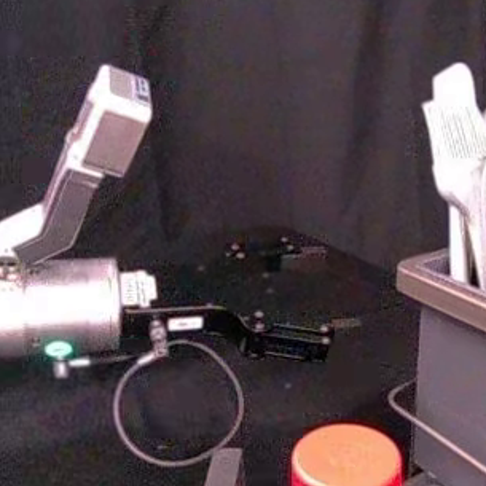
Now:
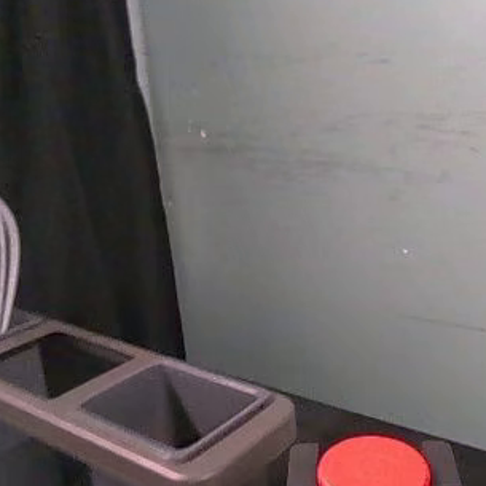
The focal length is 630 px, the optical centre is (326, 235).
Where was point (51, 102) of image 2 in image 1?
[405, 59]
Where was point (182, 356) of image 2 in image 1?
hidden
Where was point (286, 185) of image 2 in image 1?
out of view
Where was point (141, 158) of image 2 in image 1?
hidden
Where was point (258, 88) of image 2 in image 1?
out of view
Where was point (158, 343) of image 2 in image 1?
hidden
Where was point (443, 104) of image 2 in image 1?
out of view
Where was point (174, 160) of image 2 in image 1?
out of view
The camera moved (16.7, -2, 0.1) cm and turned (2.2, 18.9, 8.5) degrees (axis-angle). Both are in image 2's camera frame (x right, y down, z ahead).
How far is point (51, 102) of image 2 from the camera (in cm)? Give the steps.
Match in image 1: (405, 59)
Lens distortion: small
With the camera's turn undone = (405, 59) rotated by (-2.2, -18.9, -8.5) degrees = (170, 88)
Parallax in x = 170 - 51 = 119 px
Pixels from centre = 170 - 326 = -156 px
Depth = (focal length * move right - pixels from centre * move ahead) / parallax = (630 * 16.7 - (-156) * 0.1) / 119 = (10521 - (-15.6)) / 119 = 10536.6 / 119 = 88.5 cm
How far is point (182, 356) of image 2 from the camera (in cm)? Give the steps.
Match in image 1: hidden, so can't triangulate
Depth ≈ 105.0 cm
